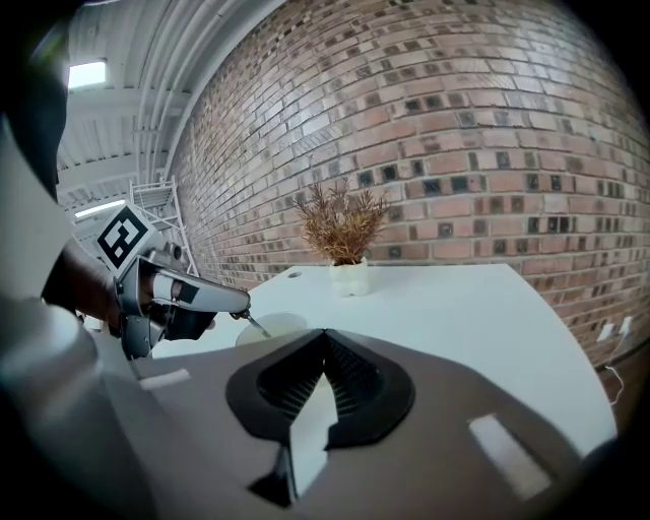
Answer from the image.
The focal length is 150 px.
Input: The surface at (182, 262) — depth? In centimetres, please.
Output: 182.1 centimetres.
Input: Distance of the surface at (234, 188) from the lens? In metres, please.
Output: 0.784 metres.
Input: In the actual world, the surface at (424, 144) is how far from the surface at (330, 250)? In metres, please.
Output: 0.387 metres.
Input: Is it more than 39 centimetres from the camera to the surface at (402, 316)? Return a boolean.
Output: False
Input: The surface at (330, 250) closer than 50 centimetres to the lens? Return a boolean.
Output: True
